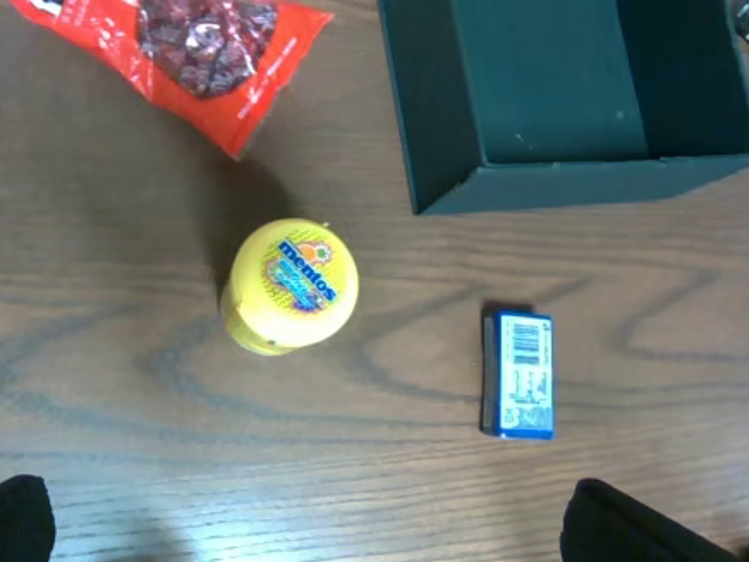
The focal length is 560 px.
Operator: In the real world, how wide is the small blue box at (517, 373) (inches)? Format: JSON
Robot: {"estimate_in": 1.6}
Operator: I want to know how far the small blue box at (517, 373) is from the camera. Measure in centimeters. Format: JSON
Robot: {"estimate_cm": 33.5}
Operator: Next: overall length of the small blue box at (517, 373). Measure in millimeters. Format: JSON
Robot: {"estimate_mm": 80}
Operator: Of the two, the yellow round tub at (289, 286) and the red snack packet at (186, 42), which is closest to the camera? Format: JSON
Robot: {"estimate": "yellow round tub"}
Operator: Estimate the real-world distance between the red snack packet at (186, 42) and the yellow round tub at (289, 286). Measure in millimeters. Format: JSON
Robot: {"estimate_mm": 171}
